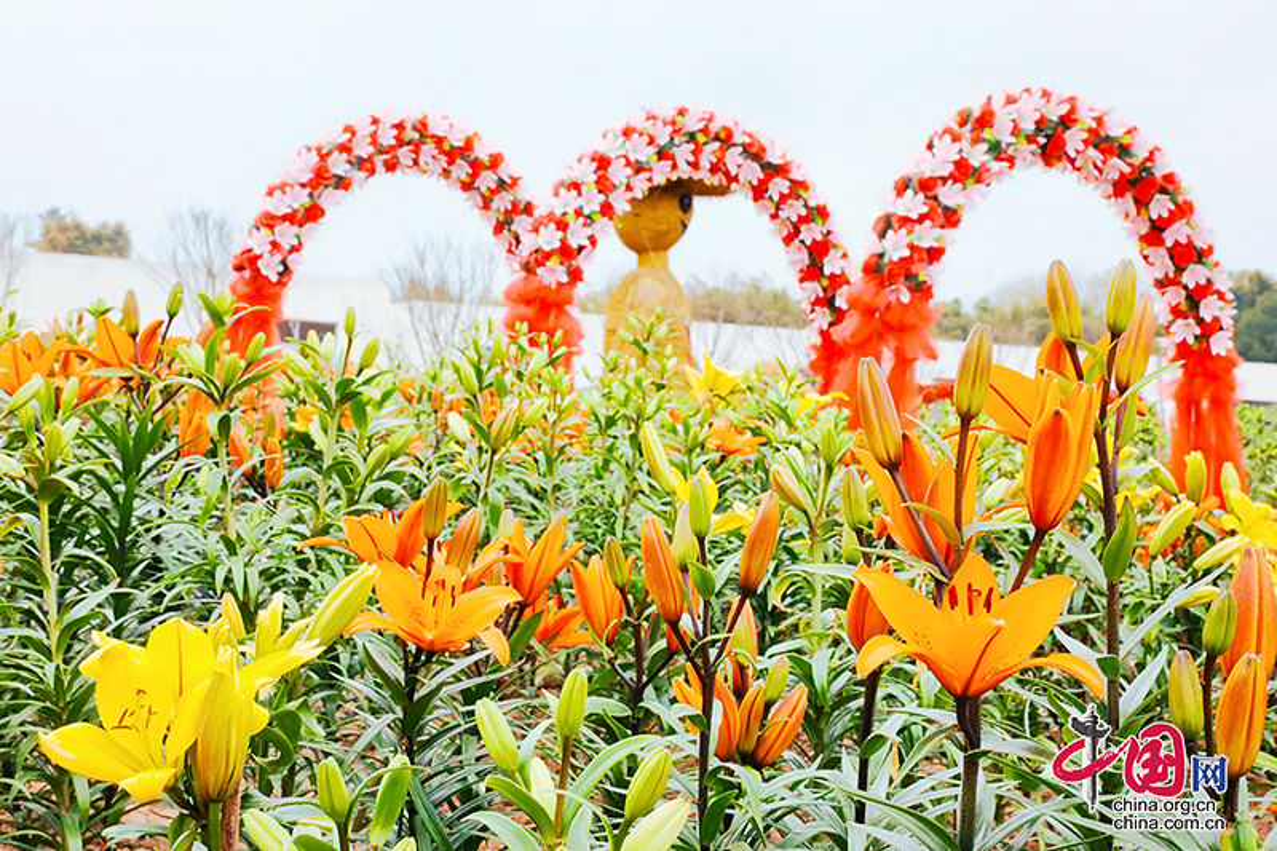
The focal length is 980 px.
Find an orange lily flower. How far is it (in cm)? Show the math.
Position in the image: (971, 629)
Edges: (888, 620), (1102, 677)
Apparent size = √((1102 − 888)² + (677 − 620)²) = 221 px
Actual size ≈ 14.4 cm
Distance = focal length × actual size ÷ apparent size = 980 × 14.4 ÷ 221 = 63.9 cm
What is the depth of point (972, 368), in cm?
67.6
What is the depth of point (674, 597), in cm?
73.9
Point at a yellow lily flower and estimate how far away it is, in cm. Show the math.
Position in the image: (139, 711)
Edges: (94, 779), (193, 626)
Apparent size = √((193 − 94)² + (779 − 626)²) = 182 px
Actual size ≈ 11.4 cm
Distance = focal length × actual size ÷ apparent size = 980 × 11.4 ÷ 182 = 61.4 cm
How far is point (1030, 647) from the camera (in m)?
0.640
